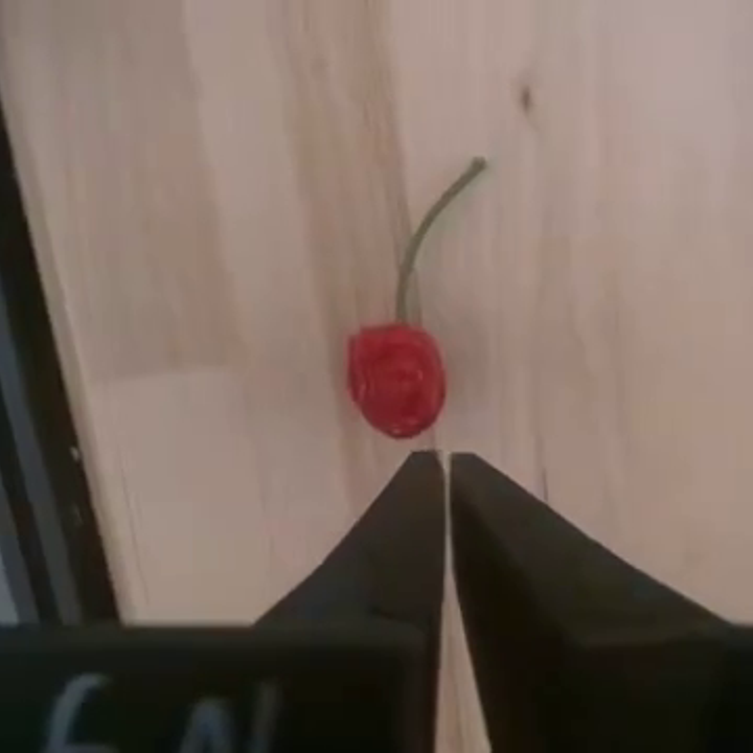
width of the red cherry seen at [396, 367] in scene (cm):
2.2
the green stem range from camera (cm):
15.9
